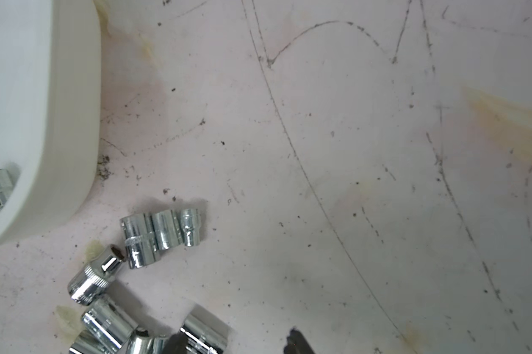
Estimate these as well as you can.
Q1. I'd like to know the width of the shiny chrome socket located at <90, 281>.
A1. approx. 15 mm

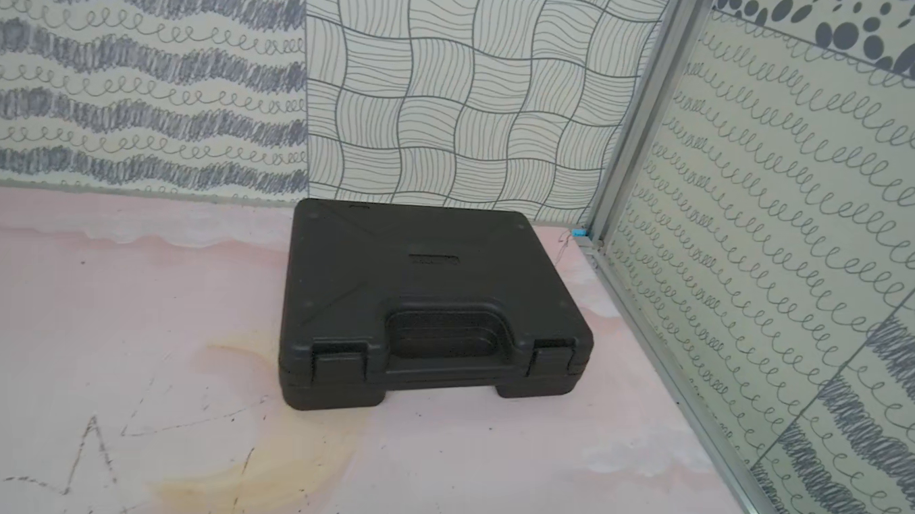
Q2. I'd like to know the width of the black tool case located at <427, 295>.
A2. approx. 227 mm

